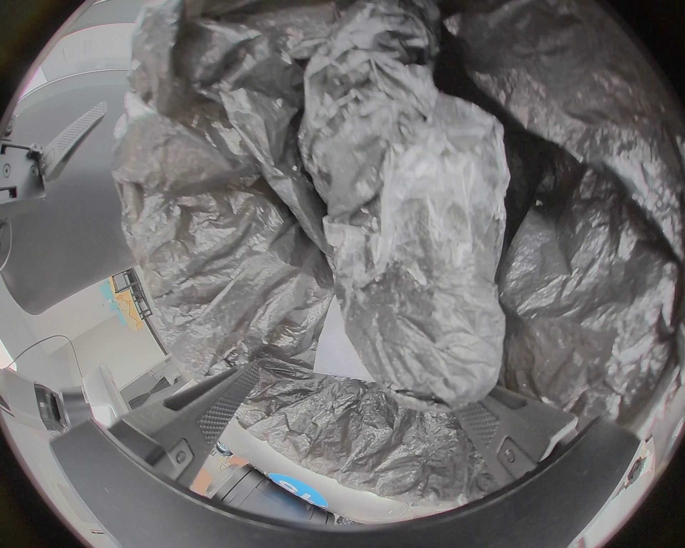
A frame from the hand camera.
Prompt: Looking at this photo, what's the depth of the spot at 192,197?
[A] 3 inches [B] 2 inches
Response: A

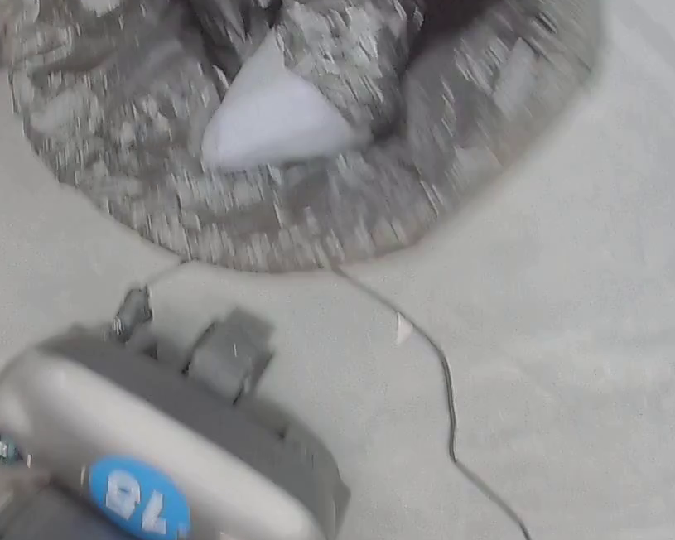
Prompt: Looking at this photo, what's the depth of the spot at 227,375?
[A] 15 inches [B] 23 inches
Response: A

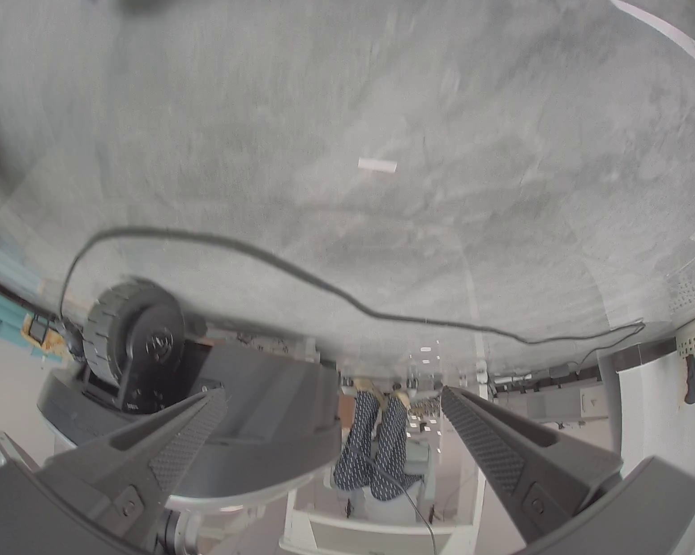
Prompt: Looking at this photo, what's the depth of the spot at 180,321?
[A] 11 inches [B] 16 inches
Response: A

